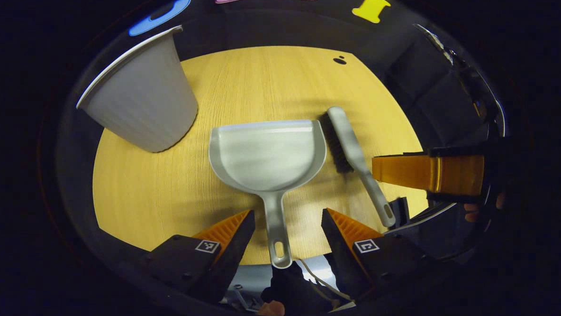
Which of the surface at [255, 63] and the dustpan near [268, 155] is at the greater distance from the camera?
surface at [255, 63]
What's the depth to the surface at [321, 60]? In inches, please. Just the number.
13.5
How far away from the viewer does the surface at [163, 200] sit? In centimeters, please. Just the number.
18.9
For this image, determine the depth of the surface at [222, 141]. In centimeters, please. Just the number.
22.8
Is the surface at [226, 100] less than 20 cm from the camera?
nope
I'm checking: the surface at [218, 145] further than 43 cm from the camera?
nope
